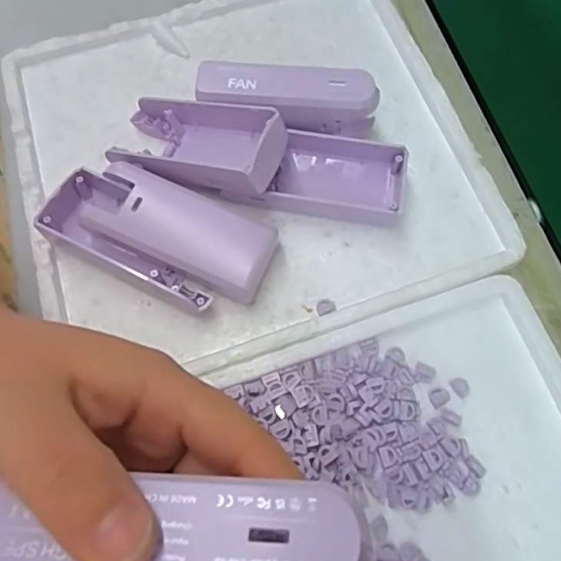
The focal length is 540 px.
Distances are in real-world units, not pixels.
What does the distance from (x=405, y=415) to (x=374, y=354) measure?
35mm

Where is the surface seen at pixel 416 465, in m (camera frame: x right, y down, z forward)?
(0.069, 0.092, 0.284)

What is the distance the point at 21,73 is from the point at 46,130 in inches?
2.14

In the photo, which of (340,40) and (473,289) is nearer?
(473,289)

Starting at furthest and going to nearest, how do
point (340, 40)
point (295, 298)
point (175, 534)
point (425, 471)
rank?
point (340, 40), point (295, 298), point (425, 471), point (175, 534)

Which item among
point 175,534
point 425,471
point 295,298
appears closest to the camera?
point 175,534

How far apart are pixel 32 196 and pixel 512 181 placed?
30.9 cm

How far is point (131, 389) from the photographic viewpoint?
0.568 feet

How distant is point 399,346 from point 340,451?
0.065 meters

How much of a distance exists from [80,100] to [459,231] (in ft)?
0.865

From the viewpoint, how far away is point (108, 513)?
5.39 inches

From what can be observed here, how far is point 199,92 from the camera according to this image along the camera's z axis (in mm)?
310

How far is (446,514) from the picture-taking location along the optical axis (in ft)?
0.922

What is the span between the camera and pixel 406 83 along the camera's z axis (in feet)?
1.154

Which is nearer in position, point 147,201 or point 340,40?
point 147,201

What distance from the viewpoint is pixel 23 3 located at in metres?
0.442

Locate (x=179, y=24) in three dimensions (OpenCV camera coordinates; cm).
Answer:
(-7.3, -18.5, 37.5)

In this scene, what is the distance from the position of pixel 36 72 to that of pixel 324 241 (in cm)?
23.4

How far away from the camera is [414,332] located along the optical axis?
0.306 m

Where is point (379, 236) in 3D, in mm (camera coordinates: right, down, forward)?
(60, -27, 324)

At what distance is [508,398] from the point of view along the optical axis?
0.294m

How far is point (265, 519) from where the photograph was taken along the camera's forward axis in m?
0.144
